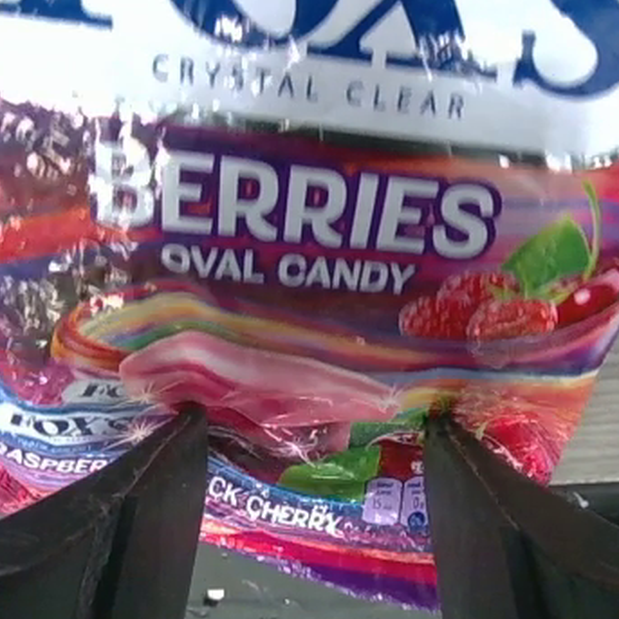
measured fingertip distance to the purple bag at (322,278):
0.05 m
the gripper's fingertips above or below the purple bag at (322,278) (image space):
below
